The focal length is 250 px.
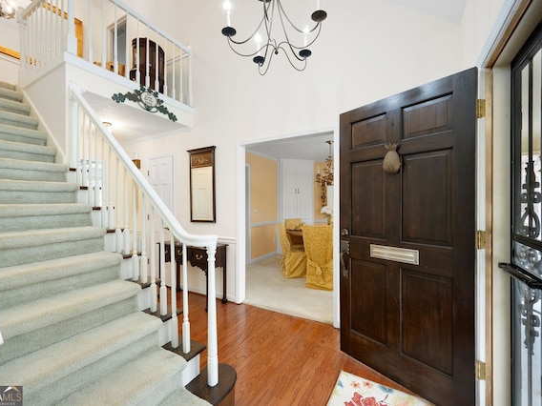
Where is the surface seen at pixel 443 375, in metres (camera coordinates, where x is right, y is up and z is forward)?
(1.08, -1.09, 1.57)

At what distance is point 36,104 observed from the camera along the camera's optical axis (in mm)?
2676

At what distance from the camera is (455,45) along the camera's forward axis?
79.6 inches

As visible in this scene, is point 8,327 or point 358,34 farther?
point 358,34

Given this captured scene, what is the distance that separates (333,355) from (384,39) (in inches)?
114

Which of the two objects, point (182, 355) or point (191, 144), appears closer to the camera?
point (182, 355)

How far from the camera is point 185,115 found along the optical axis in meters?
3.52

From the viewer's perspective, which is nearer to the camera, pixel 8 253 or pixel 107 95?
pixel 8 253

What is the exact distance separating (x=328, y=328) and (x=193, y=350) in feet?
5.11

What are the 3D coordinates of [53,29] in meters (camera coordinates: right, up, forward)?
(-2.30, 1.84, 2.58)

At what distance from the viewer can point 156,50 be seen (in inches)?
127

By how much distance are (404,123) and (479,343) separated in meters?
1.43

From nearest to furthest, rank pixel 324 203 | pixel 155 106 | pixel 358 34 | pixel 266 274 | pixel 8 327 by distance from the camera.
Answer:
pixel 8 327 < pixel 358 34 < pixel 155 106 < pixel 266 274 < pixel 324 203

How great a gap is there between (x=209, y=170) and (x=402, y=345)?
2.85 metres

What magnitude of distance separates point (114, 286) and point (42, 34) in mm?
3028

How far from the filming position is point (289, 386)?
1.78 m

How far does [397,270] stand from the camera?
70.4 inches

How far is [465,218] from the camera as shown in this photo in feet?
4.87

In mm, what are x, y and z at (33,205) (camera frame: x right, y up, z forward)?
(-1801, -18, 1846)

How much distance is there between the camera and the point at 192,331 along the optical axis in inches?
99.4

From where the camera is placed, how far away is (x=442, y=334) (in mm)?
1590

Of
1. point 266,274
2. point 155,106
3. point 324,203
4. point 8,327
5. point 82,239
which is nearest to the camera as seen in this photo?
point 8,327

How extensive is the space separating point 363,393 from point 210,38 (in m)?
4.29
